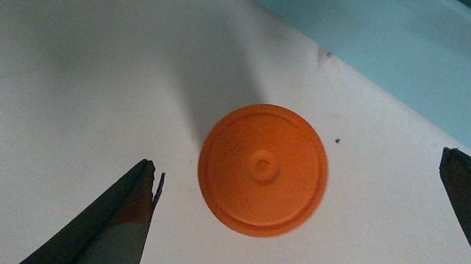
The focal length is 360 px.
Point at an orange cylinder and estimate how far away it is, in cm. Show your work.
Position in the image: (263, 169)
Edge pixels: (225, 224), (301, 117)
Size in the image = √((301 - 225)² + (224 - 117)²) = 131 px
Physical size ≈ 4.5 cm
Distance from the camera = focal length · physical size / size in the image = 360 · 4.5 / 131 = 12.4 cm
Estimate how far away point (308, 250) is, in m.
0.192
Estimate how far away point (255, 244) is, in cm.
19.1
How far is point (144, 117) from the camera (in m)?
0.204
